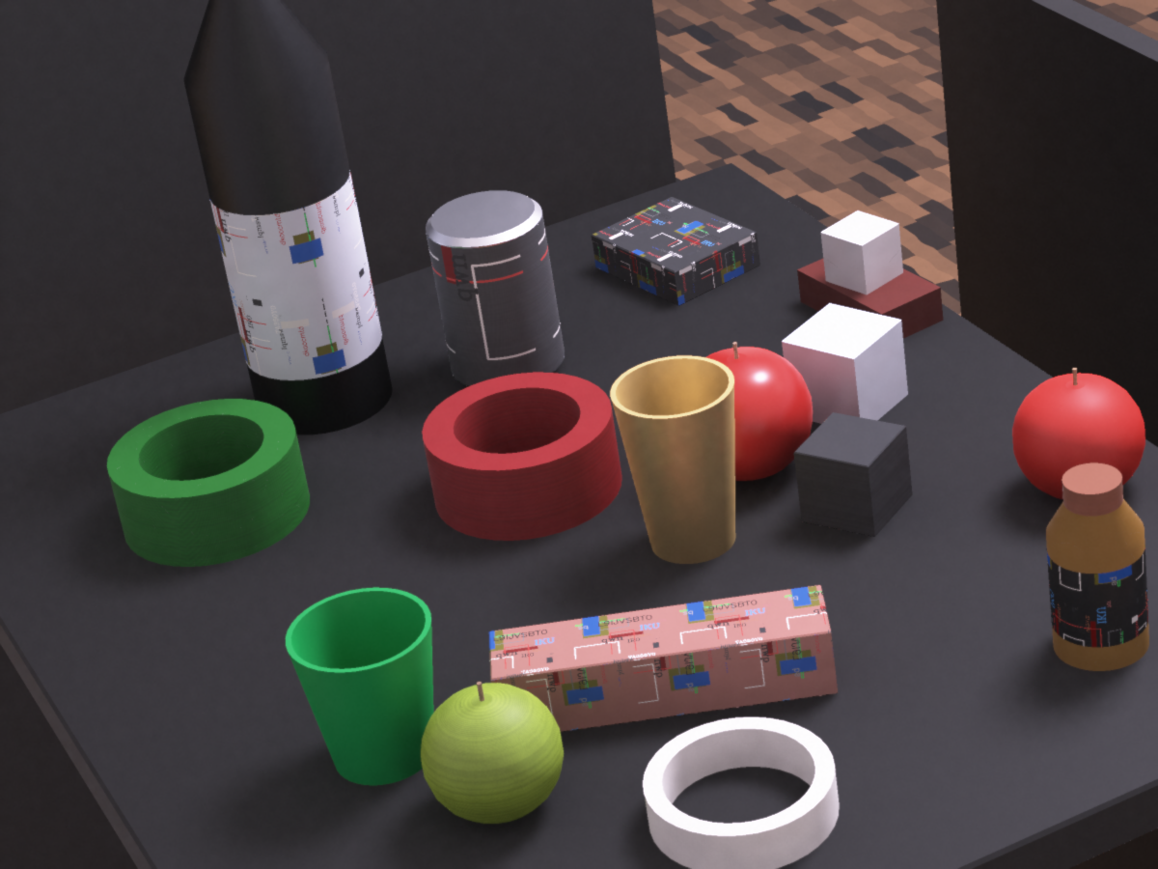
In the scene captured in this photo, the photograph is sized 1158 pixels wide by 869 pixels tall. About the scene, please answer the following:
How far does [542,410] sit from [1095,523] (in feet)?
1.331

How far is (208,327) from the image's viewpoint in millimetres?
2082

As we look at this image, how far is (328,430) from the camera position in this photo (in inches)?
71.42

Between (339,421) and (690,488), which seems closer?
(690,488)

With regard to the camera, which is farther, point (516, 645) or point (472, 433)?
point (472, 433)

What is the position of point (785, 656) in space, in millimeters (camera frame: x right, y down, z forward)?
(106, 114, 1488)

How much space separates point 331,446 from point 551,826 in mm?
432

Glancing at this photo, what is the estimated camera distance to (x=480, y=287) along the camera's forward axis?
178.8 centimetres

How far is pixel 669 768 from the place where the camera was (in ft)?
4.697

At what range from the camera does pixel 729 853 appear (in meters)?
1.379

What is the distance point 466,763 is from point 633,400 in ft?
0.961

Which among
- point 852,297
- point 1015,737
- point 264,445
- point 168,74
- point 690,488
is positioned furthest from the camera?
point 168,74

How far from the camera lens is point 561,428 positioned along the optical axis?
68.36 inches

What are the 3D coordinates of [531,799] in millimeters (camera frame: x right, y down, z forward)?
(-24, 180, 1421)

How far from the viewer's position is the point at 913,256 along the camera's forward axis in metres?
3.918

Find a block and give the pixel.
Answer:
(849,362)

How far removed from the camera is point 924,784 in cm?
142.6

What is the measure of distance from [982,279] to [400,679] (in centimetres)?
87.6
